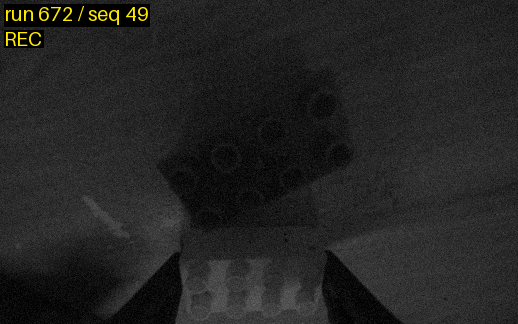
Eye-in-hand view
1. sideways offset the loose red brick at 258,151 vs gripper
0.1 cm to the right.
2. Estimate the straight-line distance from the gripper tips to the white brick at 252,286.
1.2 cm.
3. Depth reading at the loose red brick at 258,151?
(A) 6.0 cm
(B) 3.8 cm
(A)
